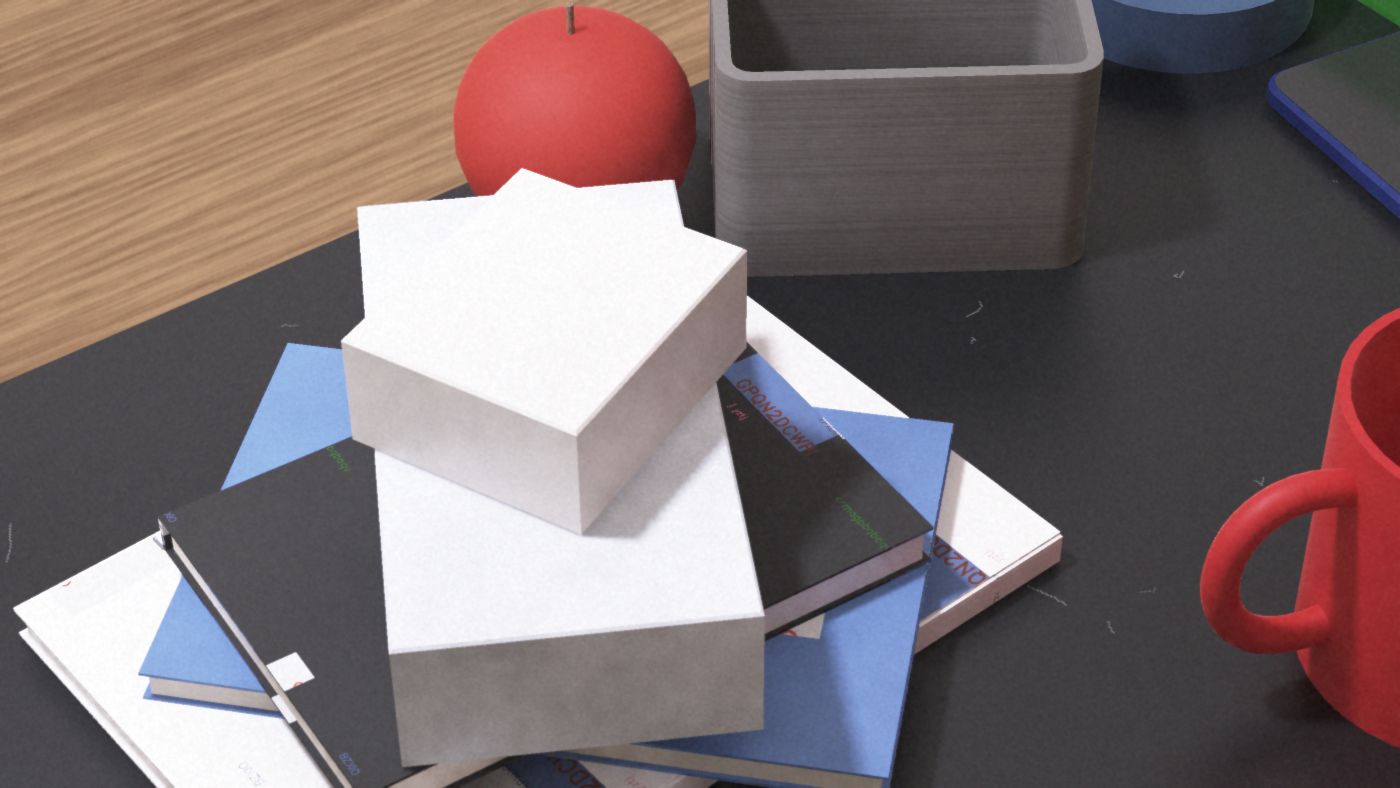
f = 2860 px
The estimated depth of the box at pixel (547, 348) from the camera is 695 millimetres.
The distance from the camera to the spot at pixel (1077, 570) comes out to 792 millimetres.
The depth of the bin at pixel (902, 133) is 854 millimetres.
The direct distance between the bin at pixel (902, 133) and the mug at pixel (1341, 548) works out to 202 millimetres.
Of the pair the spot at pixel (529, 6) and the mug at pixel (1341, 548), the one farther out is the spot at pixel (529, 6).
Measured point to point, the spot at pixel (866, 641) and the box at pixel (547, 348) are 120 millimetres apart.
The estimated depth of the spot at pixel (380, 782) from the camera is 692 millimetres.
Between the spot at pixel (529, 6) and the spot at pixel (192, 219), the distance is 410 millimetres.
